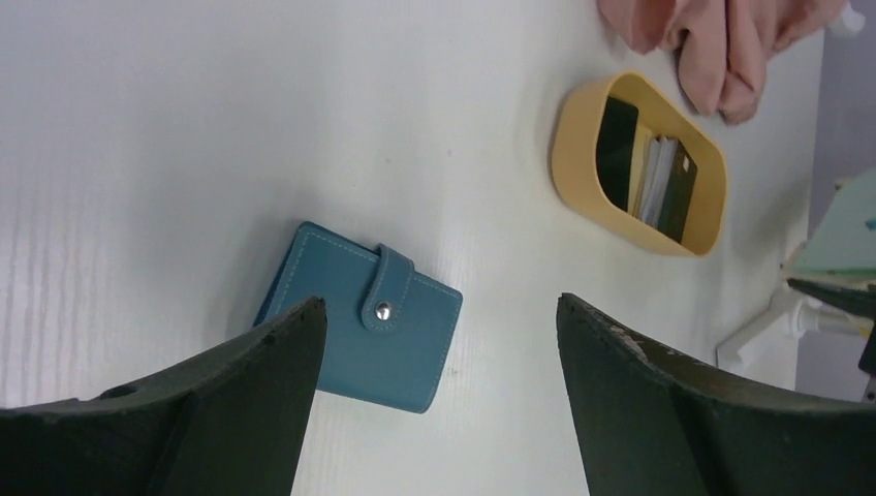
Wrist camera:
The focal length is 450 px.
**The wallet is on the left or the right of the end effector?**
Left

